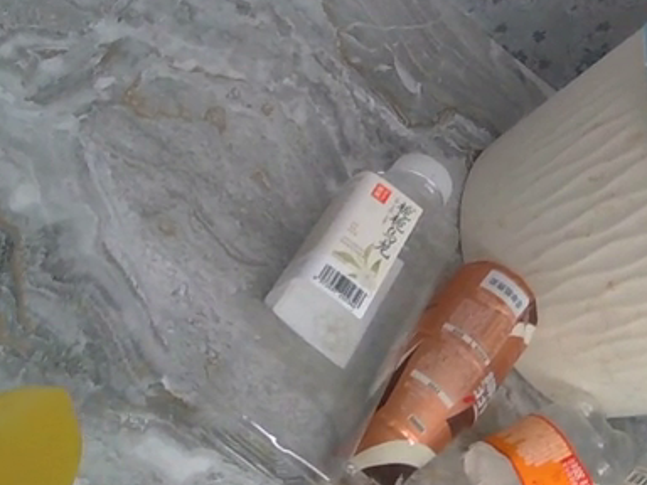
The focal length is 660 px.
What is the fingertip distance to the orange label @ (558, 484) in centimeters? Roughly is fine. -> Roughly 29cm.
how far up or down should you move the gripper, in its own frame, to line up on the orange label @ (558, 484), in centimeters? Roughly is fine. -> The gripper's vertical error to the orange label @ (558, 484), expressed in its own frame, is 22cm down.
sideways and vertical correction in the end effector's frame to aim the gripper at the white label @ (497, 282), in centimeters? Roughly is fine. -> In the gripper's frame, pointing the fingers straight at the white label @ (497, 282) calls for a shift of 5cm to the right and 14cm down.
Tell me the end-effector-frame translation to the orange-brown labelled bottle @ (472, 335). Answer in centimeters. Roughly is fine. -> It's 4cm to the right, 15cm down and 20cm forward in the gripper's frame.
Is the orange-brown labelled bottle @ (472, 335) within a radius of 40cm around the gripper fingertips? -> Yes
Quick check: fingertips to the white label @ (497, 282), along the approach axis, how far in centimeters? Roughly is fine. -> Approx. 24cm.
